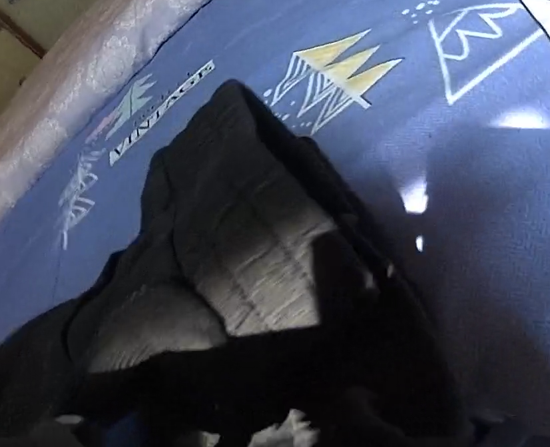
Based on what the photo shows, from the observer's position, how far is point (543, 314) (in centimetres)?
14.0

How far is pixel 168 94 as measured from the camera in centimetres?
59.1

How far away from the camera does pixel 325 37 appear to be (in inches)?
15.42

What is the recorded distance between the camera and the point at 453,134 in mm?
220

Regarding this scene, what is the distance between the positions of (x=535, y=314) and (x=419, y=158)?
0.343 feet

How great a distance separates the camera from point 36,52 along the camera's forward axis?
2.010 metres

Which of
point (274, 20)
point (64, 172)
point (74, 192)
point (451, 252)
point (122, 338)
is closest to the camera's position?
point (122, 338)

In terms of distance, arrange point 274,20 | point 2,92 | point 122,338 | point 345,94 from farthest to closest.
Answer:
1. point 2,92
2. point 274,20
3. point 345,94
4. point 122,338

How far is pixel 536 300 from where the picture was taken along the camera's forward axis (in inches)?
5.66

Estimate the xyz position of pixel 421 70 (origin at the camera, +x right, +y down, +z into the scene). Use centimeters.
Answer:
(8.4, -9.0, 27.1)

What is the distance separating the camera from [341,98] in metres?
0.311

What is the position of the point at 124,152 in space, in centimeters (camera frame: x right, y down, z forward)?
(-17.7, -8.7, 56.7)

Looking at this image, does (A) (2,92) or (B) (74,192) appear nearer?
(B) (74,192)

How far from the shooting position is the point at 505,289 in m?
0.155

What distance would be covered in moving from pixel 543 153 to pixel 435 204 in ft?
0.169

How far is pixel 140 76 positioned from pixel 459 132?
65.2 centimetres

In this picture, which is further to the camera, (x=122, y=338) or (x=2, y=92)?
(x=2, y=92)

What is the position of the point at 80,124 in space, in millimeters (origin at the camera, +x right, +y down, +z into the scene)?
(-348, -183, 837)

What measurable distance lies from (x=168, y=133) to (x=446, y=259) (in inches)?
14.99

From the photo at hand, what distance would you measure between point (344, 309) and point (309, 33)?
0.355m

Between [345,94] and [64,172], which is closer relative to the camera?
[345,94]

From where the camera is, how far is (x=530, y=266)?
0.502ft

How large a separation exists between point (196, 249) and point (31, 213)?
0.697m
